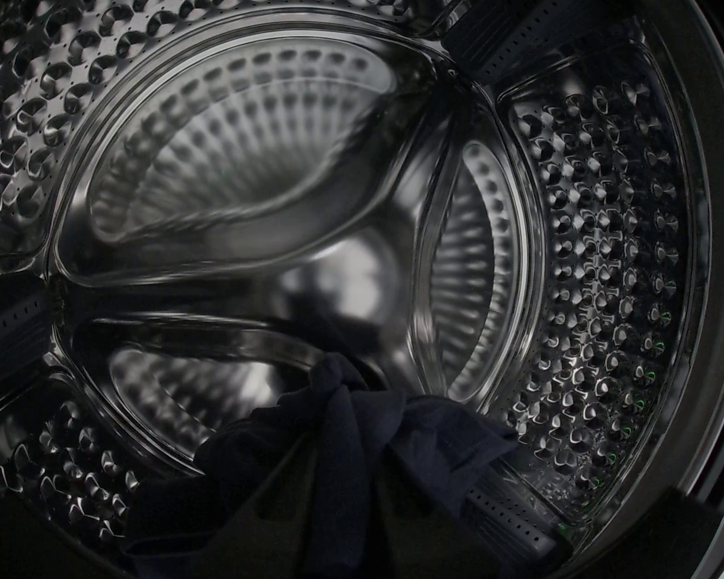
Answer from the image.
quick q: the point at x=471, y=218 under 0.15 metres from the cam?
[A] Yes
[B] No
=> [B] No
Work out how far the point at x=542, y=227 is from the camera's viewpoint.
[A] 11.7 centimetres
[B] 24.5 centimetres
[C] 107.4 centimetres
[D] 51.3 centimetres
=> [B] 24.5 centimetres
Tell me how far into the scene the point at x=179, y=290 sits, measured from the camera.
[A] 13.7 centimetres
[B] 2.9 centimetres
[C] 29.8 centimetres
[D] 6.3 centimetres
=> [A] 13.7 centimetres
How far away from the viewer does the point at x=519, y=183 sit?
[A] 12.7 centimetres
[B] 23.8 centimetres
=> [B] 23.8 centimetres
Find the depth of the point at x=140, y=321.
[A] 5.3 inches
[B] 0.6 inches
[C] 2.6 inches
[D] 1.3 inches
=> [A] 5.3 inches
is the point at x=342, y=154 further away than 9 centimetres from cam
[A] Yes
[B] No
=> [A] Yes
